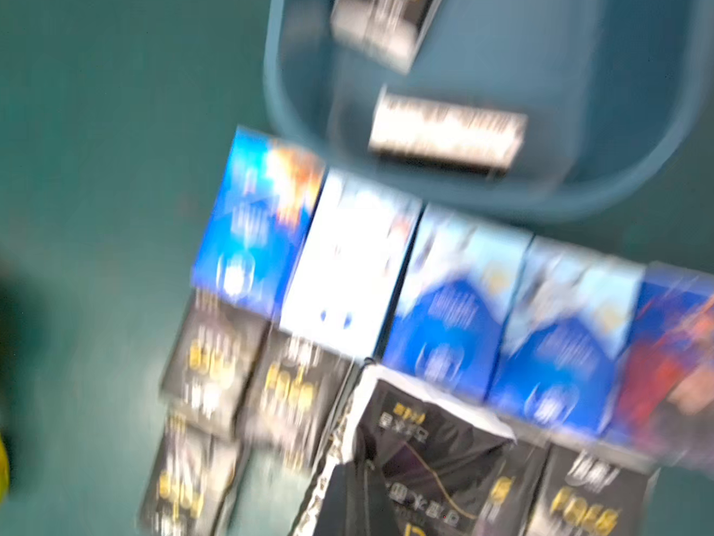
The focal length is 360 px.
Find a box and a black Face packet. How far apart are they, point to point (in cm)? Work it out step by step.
Box: pixel (468, 255), depth ~ 17.9 cm
Black Face packet: pixel (591, 498), depth ~ 17.8 cm
Gap in the image plane ~ 12.6 cm
Depth gap = 17.9 - 17.8 = 0.1 cm
Straight-line distance = sqrt(gap in the image plane**2 + depth gap**2) = sqrt(12.6**2 + 0.1**2) = 12.6 cm
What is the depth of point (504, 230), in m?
0.202
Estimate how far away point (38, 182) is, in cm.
24.1
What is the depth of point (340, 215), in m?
0.188
